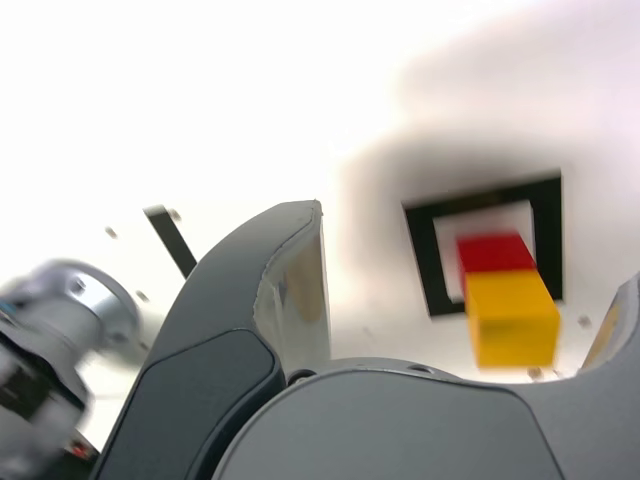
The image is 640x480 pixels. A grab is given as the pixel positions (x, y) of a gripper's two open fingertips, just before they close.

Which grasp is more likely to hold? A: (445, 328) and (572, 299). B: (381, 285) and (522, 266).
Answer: A

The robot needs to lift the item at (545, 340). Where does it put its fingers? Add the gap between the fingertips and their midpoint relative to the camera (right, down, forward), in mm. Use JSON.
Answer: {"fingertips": [[449, 310], [564, 302]], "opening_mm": 65, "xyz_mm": [115, 40, 236]}

